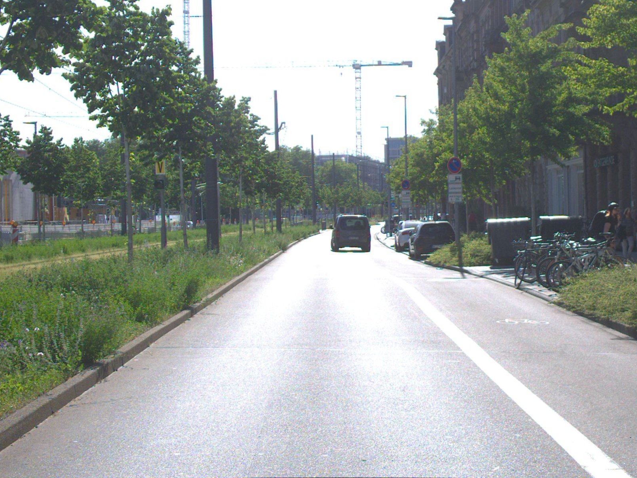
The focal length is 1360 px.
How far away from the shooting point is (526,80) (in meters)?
43.4

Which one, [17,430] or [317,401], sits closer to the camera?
[17,430]

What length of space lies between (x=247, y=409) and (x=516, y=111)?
3266cm

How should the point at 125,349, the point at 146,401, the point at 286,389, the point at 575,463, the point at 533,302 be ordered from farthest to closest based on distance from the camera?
1. the point at 533,302
2. the point at 125,349
3. the point at 286,389
4. the point at 146,401
5. the point at 575,463

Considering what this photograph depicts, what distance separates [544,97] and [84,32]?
30.0 m

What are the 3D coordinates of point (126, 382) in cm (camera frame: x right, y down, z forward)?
(-181, 134, 1288)

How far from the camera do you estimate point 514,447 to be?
368 inches

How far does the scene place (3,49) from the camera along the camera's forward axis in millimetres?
14180

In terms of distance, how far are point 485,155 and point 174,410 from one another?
139 feet

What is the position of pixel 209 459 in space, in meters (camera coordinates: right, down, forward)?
(-0.71, 1.42, 8.88)

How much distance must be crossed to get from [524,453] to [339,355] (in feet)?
21.5

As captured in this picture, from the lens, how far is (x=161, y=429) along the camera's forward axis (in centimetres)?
1005

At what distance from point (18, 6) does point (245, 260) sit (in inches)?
926

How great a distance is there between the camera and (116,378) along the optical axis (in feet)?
43.0

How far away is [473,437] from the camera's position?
32.3 feet

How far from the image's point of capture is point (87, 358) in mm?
12900

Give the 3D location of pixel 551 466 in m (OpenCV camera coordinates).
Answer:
(1.48, 1.44, 8.67)

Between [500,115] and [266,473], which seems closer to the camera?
[266,473]

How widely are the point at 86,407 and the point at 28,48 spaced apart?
161 inches

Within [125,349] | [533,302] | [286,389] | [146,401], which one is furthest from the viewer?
[533,302]

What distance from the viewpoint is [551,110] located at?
42000 mm

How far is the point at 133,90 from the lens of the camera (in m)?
23.5

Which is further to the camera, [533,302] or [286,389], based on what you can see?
[533,302]
